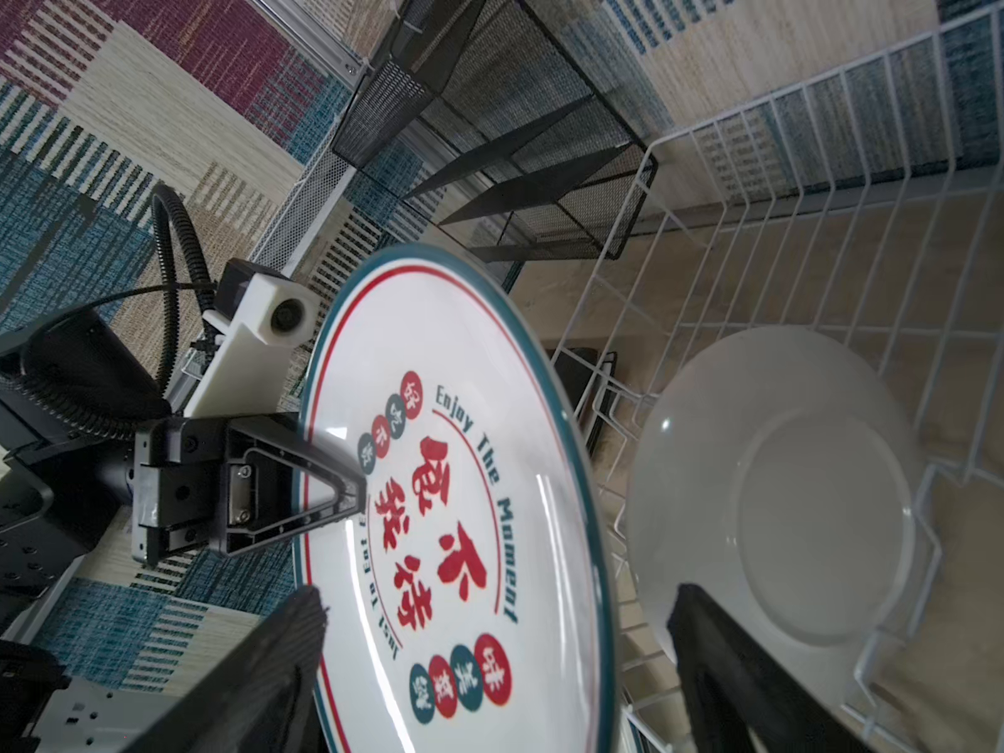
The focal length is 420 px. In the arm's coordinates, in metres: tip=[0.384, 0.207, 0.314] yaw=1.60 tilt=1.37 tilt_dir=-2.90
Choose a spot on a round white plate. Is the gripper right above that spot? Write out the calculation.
Round white plate: at (778, 461)
Spot straight below the gripper: (558, 636)
Error right in the picture ≈ 0.046 m
Error up in the picture ≈ 0.086 m
Picture right, in the arm's axes = (cos(yaw), sin(yaw)) = (cos(1.60), sin(1.60)) = (-0.029, 1.000)
Picture up, in the arm's axes = (-sin(yaw), cos(yaw)) = (-1.000, -0.029)
Move = error right * picture right + error up * picture up = 0.046 * (-0.029, 1.000) + 0.086 * (-1.000, -0.029) = (-0.087, 0.044) m
Goal = tip + move = (0.384, 0.207) + (-0.087, 0.044) = (0.297, 0.251) m
Distance to move = sqrt((-0.087)^2 + 0.044^2) = 0.097 m
Lined up (within 0.02 m)? 0.097 >= 0.02, so no
